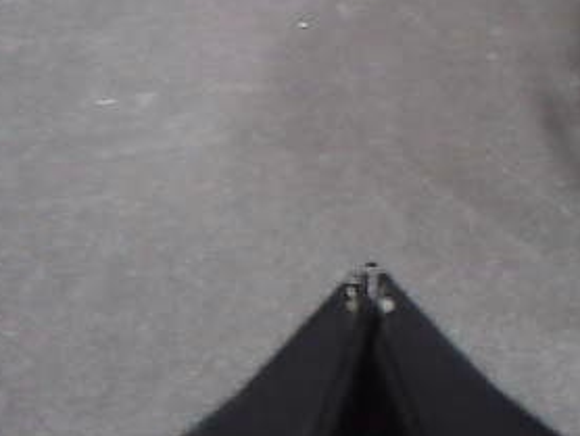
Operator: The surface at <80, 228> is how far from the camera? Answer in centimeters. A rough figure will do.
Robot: 35 cm
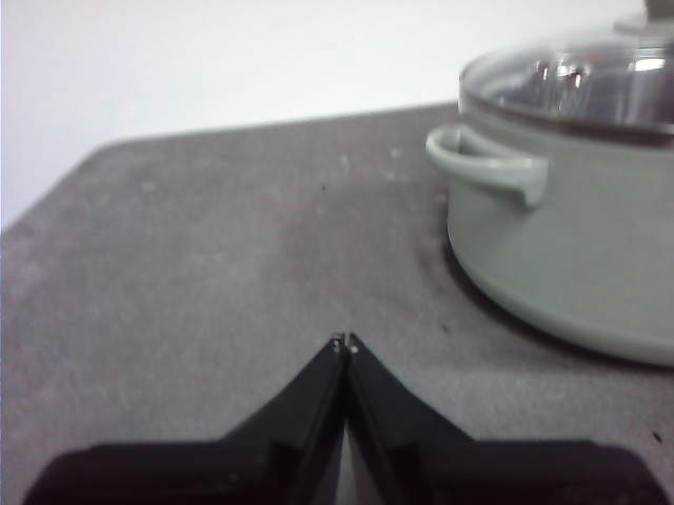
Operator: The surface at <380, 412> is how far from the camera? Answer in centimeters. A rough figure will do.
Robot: 9 cm
